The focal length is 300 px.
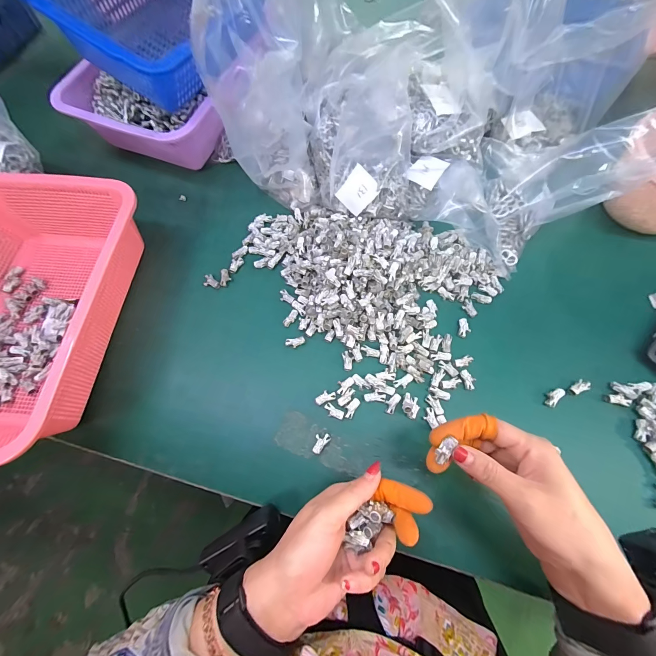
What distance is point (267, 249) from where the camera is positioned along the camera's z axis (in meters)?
0.39

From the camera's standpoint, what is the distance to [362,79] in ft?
1.26

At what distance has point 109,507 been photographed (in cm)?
91.1

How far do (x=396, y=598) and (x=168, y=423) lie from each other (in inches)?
11.08

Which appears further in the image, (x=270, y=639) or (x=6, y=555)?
(x=6, y=555)

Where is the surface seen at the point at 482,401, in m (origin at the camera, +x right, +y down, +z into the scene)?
(0.166, 0.079, 0.320)

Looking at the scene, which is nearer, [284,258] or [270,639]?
[270,639]

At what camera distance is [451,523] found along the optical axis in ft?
0.93

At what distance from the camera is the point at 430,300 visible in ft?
1.18

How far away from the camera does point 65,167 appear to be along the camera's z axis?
1.521ft

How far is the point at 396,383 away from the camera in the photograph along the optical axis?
32.8cm

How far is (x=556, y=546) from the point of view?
19.5 centimetres

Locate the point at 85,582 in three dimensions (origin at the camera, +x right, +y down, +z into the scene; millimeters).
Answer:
(-691, 727, 854)

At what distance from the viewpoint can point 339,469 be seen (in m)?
0.30

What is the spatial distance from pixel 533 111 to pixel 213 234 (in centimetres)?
49.5

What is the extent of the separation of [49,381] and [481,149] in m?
0.56

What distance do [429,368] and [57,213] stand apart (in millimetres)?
491

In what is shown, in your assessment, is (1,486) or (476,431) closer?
(476,431)

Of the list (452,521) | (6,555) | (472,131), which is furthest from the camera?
(6,555)

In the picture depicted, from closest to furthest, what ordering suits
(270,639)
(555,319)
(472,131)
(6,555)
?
(270,639) < (555,319) < (472,131) < (6,555)

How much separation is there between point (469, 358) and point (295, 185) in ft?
1.05

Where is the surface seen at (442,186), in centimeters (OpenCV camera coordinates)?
(14.9, -18.4, 38.8)

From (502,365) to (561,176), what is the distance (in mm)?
268
